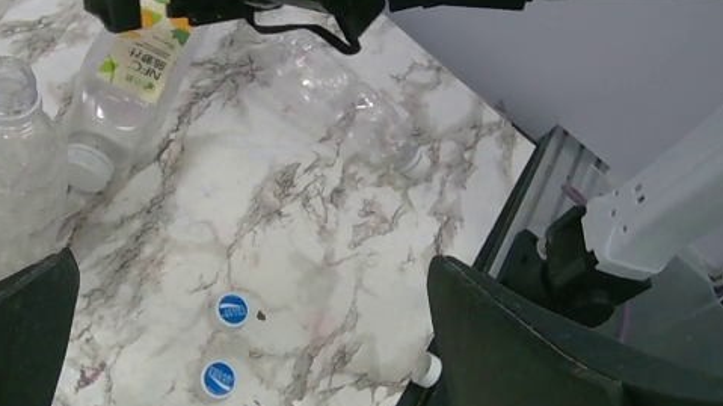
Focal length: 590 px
### If you covered the half of the photo that does show the white cap at <89, 168>, which half would stay visible, right or left? Answer in JSON.
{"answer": "right"}

### Suppose a cable pulls the white cap at <89, 168> and the small plain bottle at <6, 148> toward the lens at the same speed. Does the white cap at <89, 168> arrive first? Answer in JSON.
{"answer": "no"}

### Which direction, right or left, would a camera pan that heads away from the small plain bottle at <6, 148>? Answer in JSON.
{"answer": "right"}

### In a depth map coloured red for near and blue for far, would the white cap at <89, 168> be bluer than the small plain bottle at <6, 148>? Answer in JSON.
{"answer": "yes"}

### Splitting the image down the middle and listing items per half, on which half's list, right or left, does the white cap at <89, 168> not appear? Answer in JSON.
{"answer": "right"}

